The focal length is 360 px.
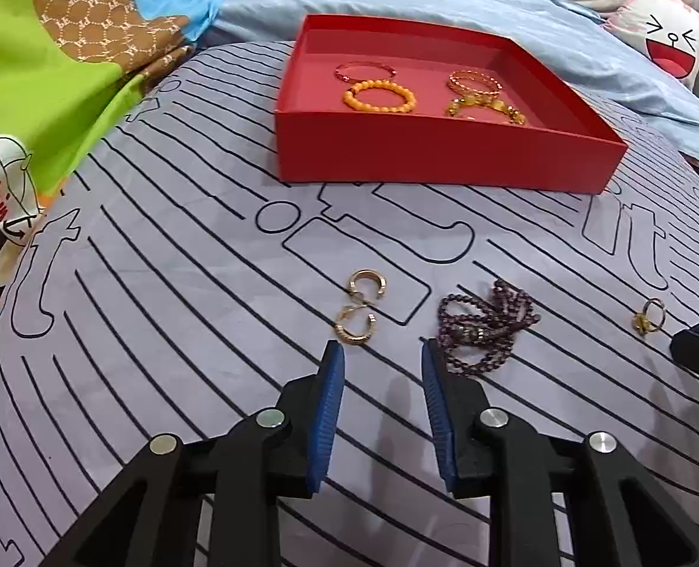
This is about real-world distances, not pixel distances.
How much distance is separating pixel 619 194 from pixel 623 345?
0.508ft

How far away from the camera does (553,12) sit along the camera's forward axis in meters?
0.697

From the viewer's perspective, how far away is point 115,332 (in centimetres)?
14.9

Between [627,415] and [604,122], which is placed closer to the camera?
[627,415]

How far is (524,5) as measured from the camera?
66.9 cm

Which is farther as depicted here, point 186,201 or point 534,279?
point 186,201

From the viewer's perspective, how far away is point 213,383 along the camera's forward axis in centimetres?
14.3

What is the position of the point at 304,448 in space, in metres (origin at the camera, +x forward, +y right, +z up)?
(0.073, -0.010, -0.036)

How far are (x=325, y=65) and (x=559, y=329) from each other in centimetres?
32.9

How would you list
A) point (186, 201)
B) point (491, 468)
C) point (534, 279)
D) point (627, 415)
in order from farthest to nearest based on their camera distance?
point (186, 201)
point (534, 279)
point (627, 415)
point (491, 468)

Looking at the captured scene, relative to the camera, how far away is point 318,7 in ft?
1.328

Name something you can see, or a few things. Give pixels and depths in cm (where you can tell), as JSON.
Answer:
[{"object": "purple bead strand", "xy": [485, 329]}, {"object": "gold ring", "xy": [650, 322]}, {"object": "orange bead bracelet", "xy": [380, 98]}, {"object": "red box", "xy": [440, 155], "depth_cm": 20.1}, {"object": "pink face pillow", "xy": [668, 32]}]

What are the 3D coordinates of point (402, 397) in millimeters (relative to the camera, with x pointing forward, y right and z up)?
(146, 21, -48)

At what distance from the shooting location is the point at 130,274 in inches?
6.64

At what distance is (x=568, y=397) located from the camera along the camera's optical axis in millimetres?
144

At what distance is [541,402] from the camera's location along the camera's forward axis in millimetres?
143

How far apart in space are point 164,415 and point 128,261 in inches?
3.51

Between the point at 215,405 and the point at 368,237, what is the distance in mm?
115
